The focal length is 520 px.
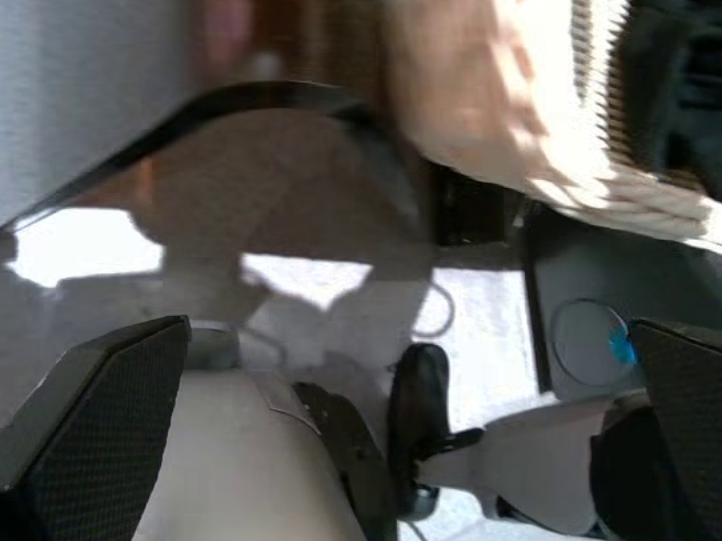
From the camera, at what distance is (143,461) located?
8.7 cm

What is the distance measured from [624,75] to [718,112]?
46mm

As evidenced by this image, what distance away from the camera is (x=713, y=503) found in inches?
3.29

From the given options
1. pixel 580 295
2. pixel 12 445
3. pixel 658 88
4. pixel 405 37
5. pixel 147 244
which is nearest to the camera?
pixel 12 445

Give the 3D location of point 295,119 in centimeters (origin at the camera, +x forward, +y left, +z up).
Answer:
(55.8, 7.0, 16.1)

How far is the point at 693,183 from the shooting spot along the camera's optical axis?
10.06 inches

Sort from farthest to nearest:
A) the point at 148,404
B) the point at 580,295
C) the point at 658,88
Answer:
the point at 580,295, the point at 658,88, the point at 148,404

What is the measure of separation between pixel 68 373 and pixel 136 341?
0.014 metres

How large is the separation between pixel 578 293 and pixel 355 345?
11.49 inches

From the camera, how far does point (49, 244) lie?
1.386 feet

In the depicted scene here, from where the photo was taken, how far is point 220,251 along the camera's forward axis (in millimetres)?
500

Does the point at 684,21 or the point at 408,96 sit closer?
the point at 408,96

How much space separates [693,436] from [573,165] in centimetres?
6.2

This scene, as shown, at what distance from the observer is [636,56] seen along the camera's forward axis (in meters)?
0.239

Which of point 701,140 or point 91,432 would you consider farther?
point 701,140

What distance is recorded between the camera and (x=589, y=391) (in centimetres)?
61.9

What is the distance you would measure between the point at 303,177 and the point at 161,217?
155 mm

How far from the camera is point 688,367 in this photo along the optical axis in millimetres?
90

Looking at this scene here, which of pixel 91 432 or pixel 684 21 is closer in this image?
pixel 91 432

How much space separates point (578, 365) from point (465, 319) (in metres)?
0.145

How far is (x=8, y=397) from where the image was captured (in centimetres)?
39.5

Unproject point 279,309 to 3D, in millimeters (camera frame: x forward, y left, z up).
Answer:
(520, 82, -39)

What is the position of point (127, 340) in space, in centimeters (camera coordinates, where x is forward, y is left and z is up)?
(8.7, 3.9, -1.2)
